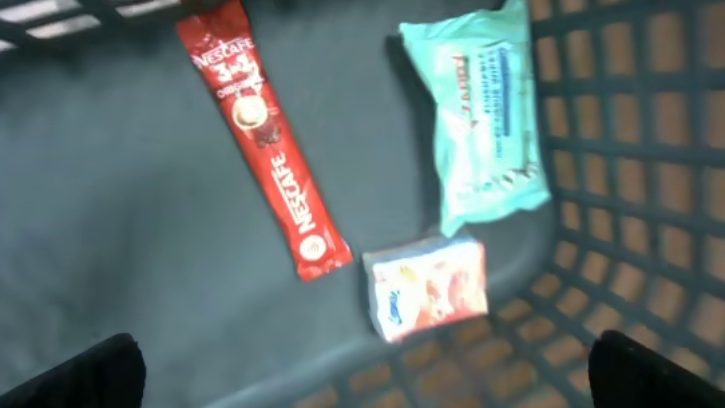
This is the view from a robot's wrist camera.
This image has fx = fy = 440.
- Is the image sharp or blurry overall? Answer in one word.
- Blurry
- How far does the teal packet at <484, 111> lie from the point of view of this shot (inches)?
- Around 10.4 inches
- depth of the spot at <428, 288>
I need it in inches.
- Around 10.8 inches
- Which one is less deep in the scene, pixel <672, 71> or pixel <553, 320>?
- Pixel <672, 71>
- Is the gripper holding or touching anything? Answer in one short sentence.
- The gripper is not holding anything.
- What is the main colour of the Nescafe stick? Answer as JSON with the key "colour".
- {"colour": "red"}
